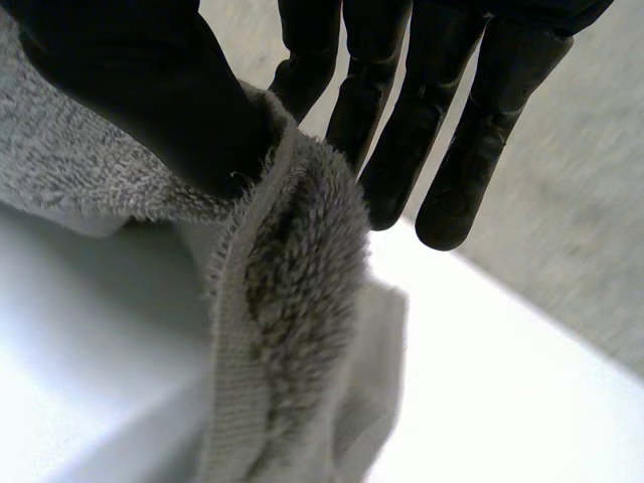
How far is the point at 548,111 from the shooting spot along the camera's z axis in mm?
553

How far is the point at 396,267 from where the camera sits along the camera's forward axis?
1.704 feet

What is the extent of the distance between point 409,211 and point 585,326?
1.040ft

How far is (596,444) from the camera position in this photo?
451 millimetres

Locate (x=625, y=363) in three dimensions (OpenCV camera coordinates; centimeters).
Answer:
(45.4, 18.6, 58.0)

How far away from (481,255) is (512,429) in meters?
0.289

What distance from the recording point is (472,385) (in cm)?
43.7

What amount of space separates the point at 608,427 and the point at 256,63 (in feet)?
2.568

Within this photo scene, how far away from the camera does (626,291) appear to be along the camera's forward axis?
55.9 cm

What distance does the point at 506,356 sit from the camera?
0.498m

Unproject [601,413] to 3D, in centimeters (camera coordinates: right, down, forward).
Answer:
(35.6, 22.0, 49.4)

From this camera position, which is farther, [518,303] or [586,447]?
[518,303]

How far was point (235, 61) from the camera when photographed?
0.771 meters

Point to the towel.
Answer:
[293,332]

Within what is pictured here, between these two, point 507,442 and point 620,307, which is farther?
point 620,307

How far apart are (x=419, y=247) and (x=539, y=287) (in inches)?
7.96

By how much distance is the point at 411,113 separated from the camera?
0.134 metres
